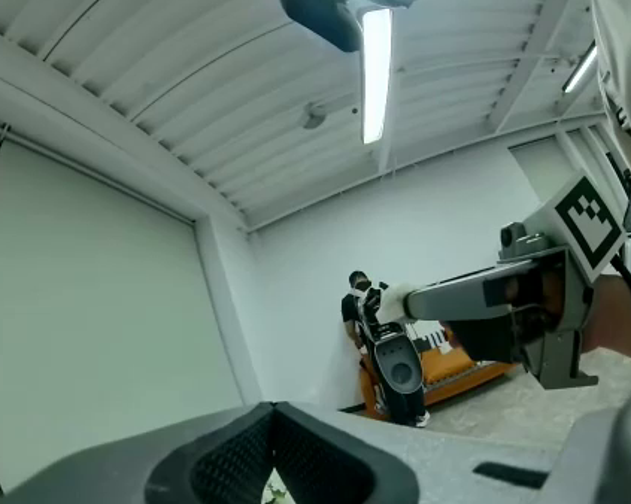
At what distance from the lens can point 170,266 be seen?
1.554m

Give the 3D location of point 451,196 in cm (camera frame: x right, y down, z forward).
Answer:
(186.3, -80.0, 301.5)

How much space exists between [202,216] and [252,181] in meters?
0.732

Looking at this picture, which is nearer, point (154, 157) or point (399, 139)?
point (154, 157)

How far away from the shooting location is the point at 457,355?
206.6 centimetres

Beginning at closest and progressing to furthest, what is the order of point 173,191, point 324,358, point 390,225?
1. point 173,191
2. point 324,358
3. point 390,225

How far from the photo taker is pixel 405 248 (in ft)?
9.568

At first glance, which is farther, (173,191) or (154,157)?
(173,191)

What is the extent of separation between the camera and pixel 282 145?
222.8 centimetres

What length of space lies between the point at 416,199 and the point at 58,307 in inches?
143.47

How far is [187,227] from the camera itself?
2047mm

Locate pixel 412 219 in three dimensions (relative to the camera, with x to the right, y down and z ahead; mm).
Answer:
(1275, -439, 2998)

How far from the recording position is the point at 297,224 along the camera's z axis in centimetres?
317.3

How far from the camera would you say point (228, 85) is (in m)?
1.423

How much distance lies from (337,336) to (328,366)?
40.4 centimetres

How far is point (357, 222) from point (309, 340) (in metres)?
1.670

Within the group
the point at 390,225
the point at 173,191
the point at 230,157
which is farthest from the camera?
the point at 390,225

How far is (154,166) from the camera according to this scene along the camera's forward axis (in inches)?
57.65

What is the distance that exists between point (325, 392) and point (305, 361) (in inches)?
19.57

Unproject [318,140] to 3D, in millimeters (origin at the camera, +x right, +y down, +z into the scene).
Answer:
(59, -1179, 2365)

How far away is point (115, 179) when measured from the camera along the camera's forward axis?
4.078 ft

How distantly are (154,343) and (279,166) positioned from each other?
2.169m

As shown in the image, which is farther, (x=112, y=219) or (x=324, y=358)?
(x=324, y=358)
